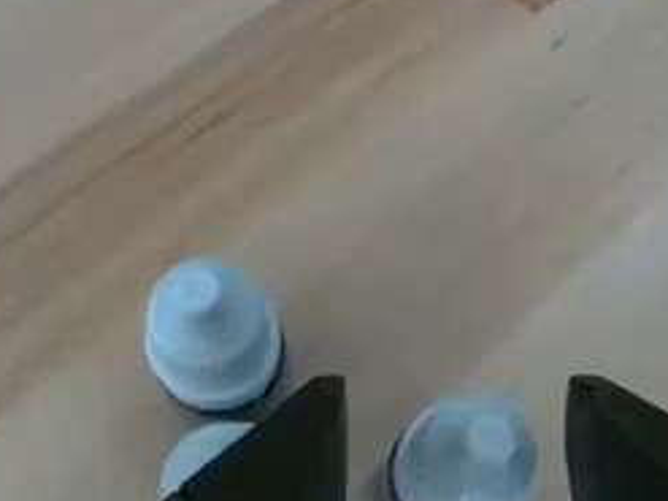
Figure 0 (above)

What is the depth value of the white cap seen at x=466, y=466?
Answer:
104 mm.
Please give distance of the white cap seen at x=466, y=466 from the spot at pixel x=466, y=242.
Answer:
60 mm.
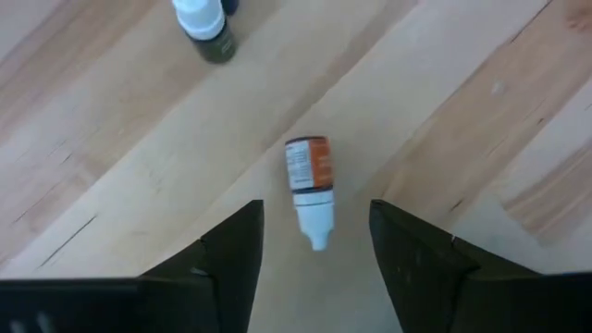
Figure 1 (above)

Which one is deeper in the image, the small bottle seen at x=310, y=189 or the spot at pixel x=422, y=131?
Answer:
The spot at pixel x=422, y=131.
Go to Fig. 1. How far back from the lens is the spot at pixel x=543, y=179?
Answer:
144 mm.
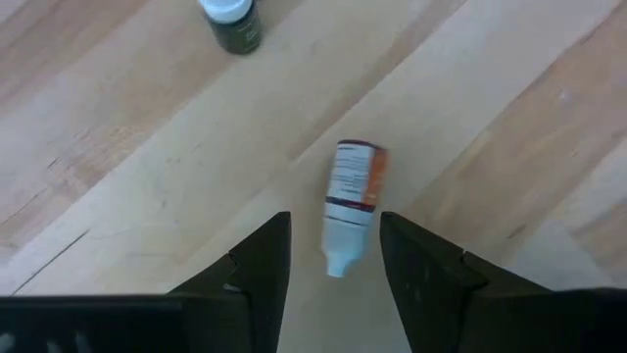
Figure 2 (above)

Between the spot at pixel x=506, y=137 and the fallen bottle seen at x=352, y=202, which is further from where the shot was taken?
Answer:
The spot at pixel x=506, y=137.
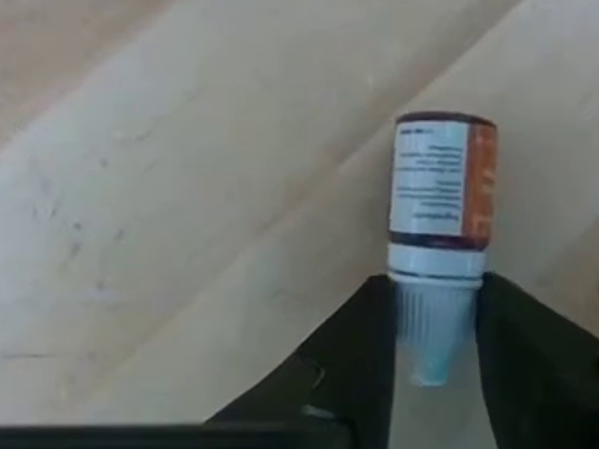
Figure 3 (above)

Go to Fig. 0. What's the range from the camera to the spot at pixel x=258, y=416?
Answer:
137 mm.
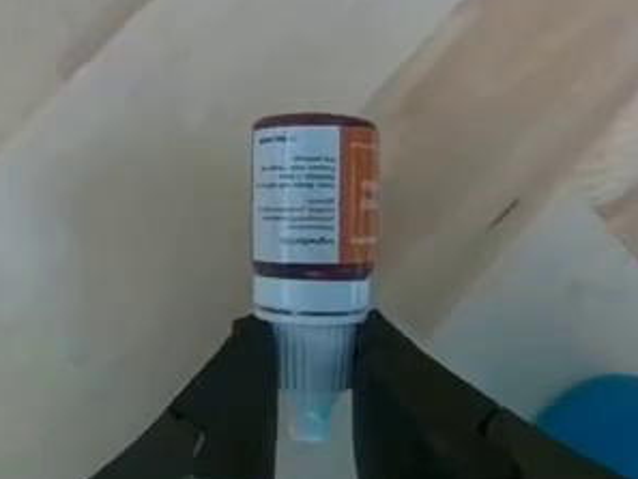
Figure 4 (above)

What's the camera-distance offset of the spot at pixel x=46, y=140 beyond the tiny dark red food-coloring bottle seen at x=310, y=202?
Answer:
30 mm.
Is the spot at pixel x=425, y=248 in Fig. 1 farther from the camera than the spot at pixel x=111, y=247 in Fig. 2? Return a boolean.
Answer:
False
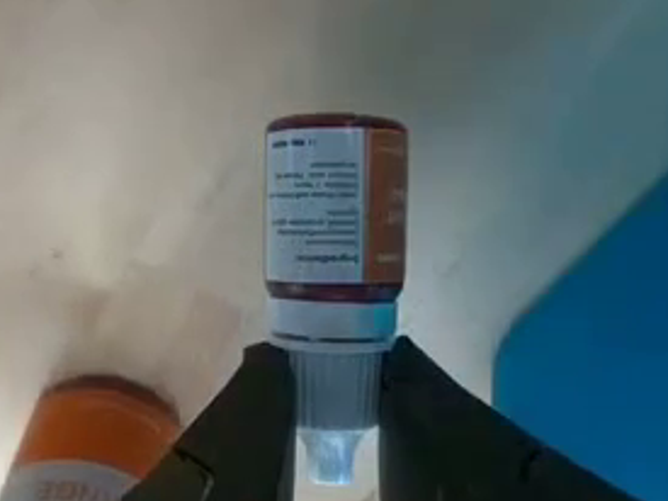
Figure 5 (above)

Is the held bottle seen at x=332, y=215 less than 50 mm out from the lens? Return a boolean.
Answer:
False
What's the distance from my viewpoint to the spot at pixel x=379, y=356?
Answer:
102 mm.
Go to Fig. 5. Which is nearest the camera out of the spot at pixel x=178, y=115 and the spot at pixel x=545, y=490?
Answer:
The spot at pixel x=545, y=490.
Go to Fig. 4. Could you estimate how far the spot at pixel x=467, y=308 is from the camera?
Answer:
151 mm.
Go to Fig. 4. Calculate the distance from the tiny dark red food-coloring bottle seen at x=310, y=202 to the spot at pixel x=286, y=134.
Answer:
10 mm.
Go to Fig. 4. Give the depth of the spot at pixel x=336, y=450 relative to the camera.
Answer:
143 mm.
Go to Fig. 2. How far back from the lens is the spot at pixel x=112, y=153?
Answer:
125 mm.
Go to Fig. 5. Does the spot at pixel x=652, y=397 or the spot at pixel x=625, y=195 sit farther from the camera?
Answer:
The spot at pixel x=625, y=195.
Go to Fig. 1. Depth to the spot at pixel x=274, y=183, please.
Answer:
142 mm.
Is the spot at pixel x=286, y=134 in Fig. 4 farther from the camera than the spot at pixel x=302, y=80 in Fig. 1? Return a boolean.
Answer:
False
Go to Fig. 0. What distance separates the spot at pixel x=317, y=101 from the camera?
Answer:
167 mm.
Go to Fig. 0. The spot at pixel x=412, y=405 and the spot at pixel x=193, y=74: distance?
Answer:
74 mm.
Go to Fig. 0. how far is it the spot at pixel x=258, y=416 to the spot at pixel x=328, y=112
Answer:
60 mm.
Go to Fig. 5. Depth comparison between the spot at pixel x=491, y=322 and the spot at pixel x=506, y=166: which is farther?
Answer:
The spot at pixel x=491, y=322.
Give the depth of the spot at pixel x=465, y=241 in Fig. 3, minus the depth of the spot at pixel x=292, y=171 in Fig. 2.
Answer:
-32 mm.
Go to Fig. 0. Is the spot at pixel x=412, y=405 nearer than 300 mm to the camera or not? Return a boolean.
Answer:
True
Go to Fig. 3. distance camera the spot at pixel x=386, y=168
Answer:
114 mm.
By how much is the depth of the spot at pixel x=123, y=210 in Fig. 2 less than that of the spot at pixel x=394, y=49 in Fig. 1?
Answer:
24 mm.
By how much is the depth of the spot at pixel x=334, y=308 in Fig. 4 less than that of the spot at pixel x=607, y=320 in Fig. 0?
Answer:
55 mm.
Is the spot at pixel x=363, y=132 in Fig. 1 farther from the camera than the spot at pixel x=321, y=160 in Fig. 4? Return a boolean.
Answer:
True
